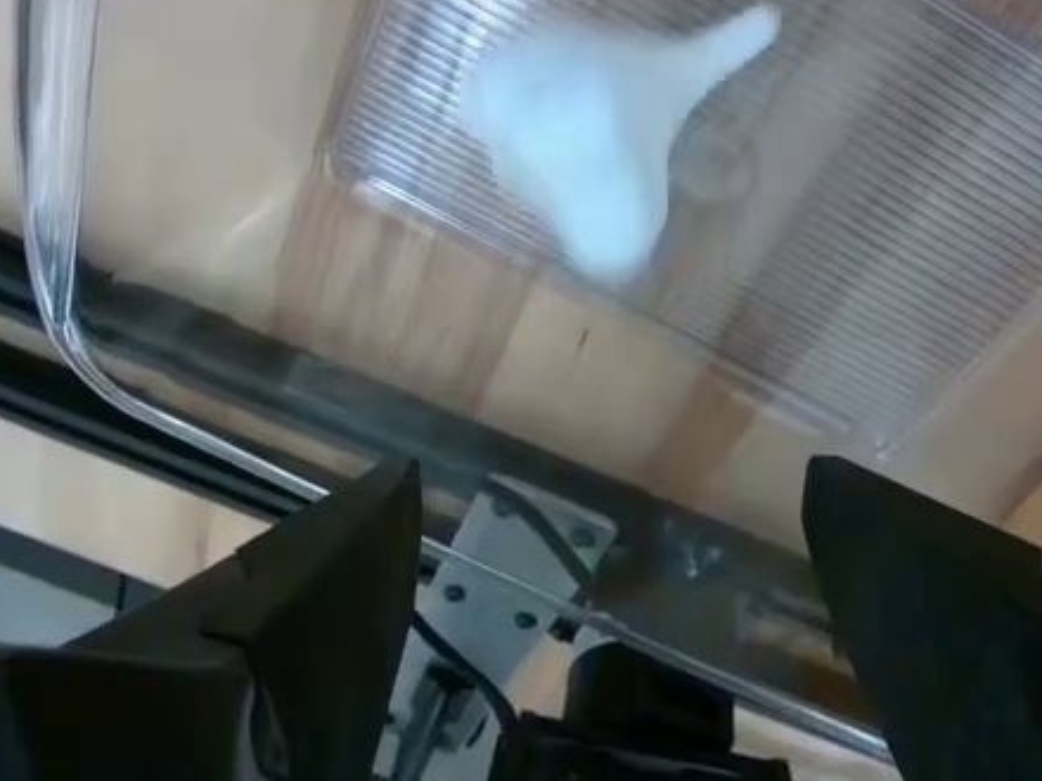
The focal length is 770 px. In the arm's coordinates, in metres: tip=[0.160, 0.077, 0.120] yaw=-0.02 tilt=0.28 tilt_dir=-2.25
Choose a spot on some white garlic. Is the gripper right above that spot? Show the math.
White garlic: at (595, 114)
Spot straight below the gripper: (659, 184)
Offset right in the image ≈ -0.018 m
Offset up in the image ≈ 0.020 m
Image right, in the arm's axes = (cos(yaw), sin(yaw)) = (cos(-0.02), sin(-0.02)) = (1.000, -0.020)
Image up, in the arm's axes = (-sin(yaw), cos(yaw)) = (0.020, 1.000)
Move = offset right × image right + offset up × image up = -0.018 × (1.000, -0.020) + 0.020 × (0.020, 1.000) = (-0.018, 0.020) m
Target = tip + move = (0.160, 0.077) + (-0.018, 0.020) = (0.142, 0.097) m
Length of the move = √((-0.018)² + 0.020²) = 0.027 m
Lined up (within 0.02 m)? 0.027 ≥ 0.02, so no
